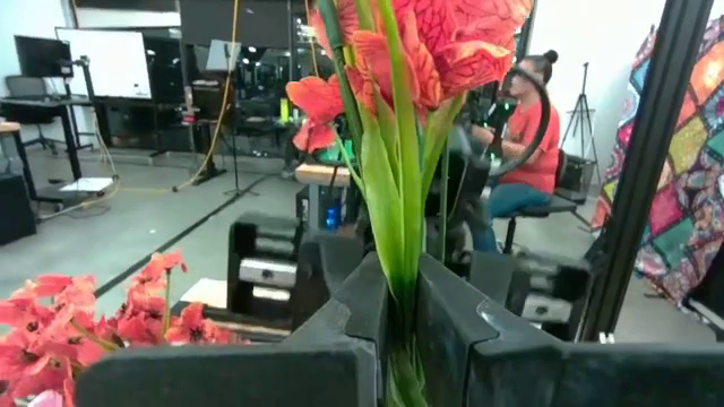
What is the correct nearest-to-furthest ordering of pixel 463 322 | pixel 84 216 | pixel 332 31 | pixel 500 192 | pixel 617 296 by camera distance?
pixel 463 322 → pixel 332 31 → pixel 617 296 → pixel 500 192 → pixel 84 216

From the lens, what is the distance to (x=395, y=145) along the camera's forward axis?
3.70 inches

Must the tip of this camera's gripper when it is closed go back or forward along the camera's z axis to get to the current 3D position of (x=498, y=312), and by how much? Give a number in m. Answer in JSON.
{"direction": "back", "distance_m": 0.041}

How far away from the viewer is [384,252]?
96 millimetres

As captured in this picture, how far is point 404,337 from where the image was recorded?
0.096m

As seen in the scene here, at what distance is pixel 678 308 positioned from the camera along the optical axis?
7.591 ft

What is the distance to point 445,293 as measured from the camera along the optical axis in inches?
3.10

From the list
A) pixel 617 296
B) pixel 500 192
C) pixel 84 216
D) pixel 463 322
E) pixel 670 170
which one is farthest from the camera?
pixel 84 216

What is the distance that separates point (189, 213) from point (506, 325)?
3.715m

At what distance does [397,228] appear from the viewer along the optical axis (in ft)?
0.311

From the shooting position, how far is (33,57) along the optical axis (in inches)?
114.27

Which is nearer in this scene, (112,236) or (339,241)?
(339,241)

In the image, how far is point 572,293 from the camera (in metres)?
0.177

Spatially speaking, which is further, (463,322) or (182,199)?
(182,199)

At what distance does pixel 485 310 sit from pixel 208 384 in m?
0.051

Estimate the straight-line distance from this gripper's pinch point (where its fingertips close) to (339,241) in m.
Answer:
0.056

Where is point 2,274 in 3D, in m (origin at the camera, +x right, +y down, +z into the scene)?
(-2.332, 0.430, 2.337)

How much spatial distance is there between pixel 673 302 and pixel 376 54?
3097mm

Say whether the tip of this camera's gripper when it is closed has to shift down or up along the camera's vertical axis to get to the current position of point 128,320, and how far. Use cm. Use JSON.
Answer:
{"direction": "down", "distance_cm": 5.6}

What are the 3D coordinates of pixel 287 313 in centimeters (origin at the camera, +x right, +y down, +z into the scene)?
(-4.0, 5.4, 18.7)

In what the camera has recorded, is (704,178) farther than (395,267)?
Yes

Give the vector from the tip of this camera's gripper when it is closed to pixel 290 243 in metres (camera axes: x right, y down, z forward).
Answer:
(-0.047, -0.001, 0.072)

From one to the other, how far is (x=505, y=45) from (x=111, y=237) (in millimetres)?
3454

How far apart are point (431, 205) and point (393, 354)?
99mm

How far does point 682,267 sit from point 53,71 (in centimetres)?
494.1

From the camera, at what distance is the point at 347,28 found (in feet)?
0.294

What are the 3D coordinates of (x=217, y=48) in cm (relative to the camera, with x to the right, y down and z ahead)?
(-156.1, -168.3, 384.7)
